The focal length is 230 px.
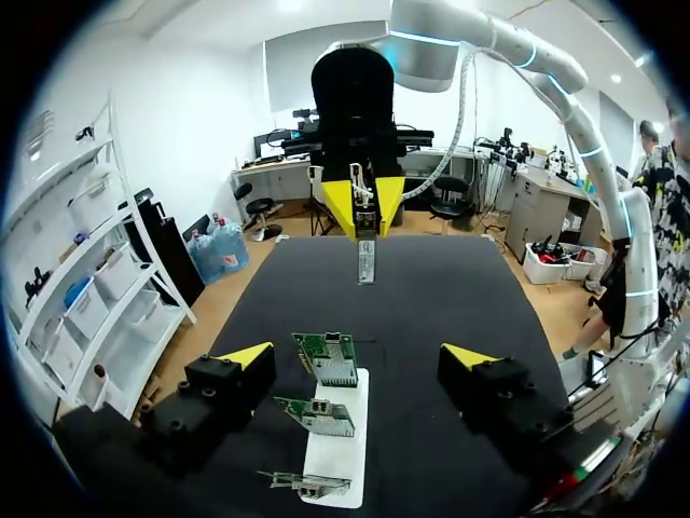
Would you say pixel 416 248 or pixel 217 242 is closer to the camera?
pixel 416 248

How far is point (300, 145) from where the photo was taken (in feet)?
0.59

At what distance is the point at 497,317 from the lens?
386 millimetres

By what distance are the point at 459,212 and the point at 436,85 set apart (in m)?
1.78

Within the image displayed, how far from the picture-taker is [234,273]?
1.87 meters

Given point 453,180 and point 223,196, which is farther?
point 223,196

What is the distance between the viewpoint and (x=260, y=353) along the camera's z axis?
0.306 feet

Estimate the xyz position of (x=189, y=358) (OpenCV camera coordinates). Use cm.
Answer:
(-111.6, 63.6, 112.0)

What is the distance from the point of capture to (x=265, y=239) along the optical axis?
235.9 cm

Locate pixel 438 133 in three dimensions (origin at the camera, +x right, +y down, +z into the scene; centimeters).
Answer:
(101.0, -159.7, 231.3)

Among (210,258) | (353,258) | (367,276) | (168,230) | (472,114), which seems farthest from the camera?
(472,114)

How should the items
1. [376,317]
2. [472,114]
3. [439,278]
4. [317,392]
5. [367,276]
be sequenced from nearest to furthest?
[367,276]
[317,392]
[376,317]
[439,278]
[472,114]

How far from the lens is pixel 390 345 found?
37.4 cm

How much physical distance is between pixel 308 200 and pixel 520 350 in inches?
124.80

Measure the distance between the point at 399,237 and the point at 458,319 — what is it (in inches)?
12.68

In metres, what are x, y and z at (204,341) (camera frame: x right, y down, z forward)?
(-1.049, 0.538, 1.253)

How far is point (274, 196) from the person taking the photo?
3.19 meters

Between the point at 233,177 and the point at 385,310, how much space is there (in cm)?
275.4

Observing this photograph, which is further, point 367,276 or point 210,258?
point 210,258

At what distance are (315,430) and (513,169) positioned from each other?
2.20 meters

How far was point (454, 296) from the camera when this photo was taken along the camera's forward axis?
1.480ft

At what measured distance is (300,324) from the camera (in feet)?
1.40

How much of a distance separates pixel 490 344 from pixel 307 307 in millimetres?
371
